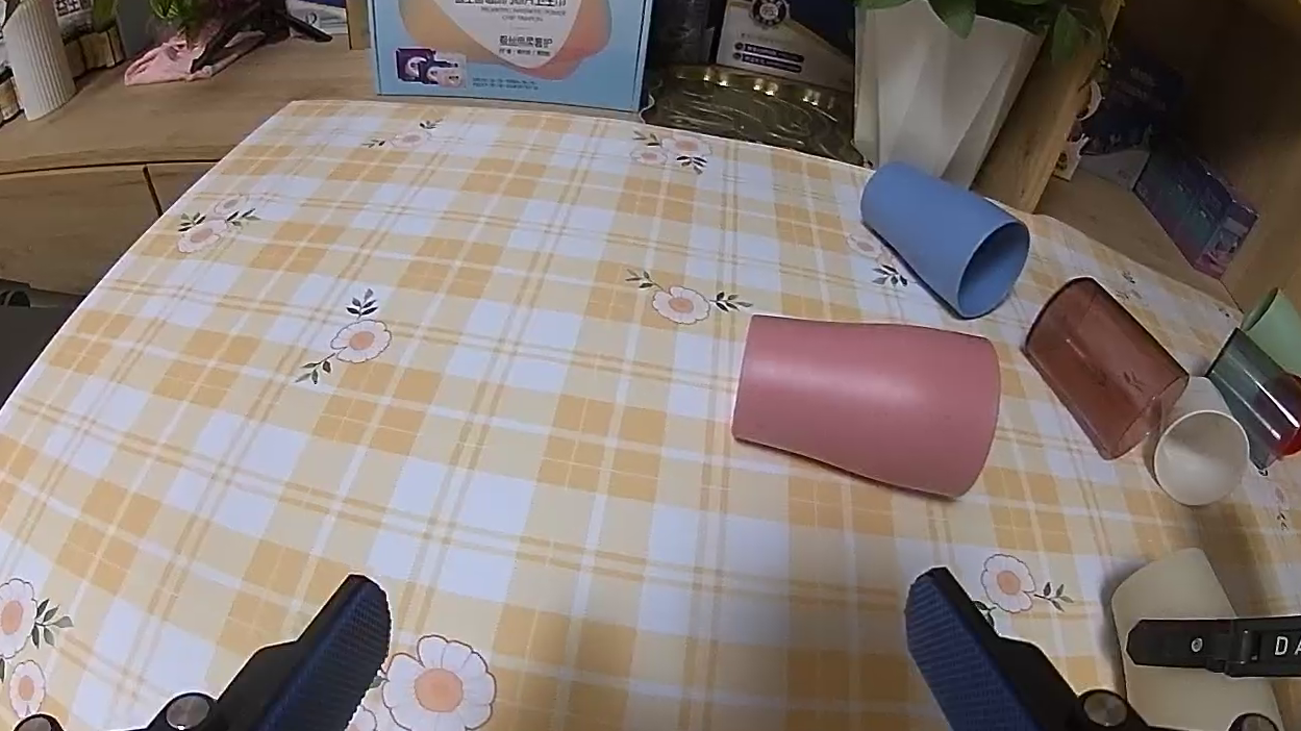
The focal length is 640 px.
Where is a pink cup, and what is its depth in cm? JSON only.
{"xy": [868, 404], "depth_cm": 23.9}
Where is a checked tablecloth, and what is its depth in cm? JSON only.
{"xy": [493, 429], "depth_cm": 27.5}
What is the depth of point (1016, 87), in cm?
43.6
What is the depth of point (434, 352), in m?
0.301
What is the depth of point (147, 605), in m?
0.191
